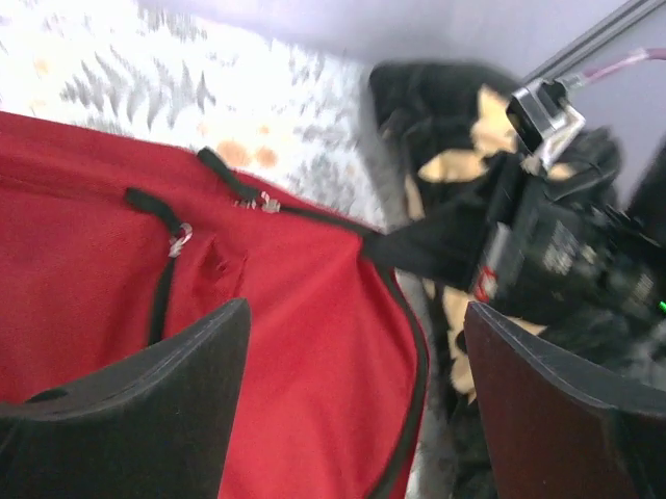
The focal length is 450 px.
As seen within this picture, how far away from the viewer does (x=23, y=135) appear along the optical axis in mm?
408

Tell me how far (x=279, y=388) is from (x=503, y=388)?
341 mm

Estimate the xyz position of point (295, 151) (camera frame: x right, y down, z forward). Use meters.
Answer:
(-0.047, -0.123, 0.569)

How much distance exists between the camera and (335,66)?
2.142 feet

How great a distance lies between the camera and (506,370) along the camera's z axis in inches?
4.13

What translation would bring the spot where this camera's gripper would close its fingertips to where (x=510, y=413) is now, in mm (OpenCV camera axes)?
(33, 18, -47)

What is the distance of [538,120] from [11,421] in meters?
0.310

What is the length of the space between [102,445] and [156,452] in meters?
0.019

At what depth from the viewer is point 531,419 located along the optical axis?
89 millimetres

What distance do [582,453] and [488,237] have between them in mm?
228

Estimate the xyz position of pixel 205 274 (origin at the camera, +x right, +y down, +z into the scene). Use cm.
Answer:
(-11.7, 2.4, 42.2)

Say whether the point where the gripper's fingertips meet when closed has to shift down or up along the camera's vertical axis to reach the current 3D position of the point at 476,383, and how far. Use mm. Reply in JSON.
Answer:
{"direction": "down", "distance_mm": 21}

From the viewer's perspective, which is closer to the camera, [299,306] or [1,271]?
[1,271]

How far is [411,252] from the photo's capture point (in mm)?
314

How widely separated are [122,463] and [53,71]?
0.492 metres

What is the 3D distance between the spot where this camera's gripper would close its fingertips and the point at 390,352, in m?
0.374

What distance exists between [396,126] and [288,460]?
397 millimetres

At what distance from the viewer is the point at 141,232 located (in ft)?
1.369

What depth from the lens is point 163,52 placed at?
519 mm

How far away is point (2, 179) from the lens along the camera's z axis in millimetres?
390

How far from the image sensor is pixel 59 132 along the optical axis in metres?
0.422

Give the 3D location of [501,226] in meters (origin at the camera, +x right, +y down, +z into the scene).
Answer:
(0.108, -0.015, 0.279)

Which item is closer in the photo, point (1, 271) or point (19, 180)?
point (1, 271)

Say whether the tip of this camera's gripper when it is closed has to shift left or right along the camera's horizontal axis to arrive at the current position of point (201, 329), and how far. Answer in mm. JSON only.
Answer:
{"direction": "left", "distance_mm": 43}

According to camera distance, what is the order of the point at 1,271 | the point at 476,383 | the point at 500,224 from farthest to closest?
the point at 1,271 > the point at 500,224 > the point at 476,383

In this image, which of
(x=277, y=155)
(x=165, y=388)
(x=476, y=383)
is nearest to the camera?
(x=165, y=388)

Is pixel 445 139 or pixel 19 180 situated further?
pixel 445 139
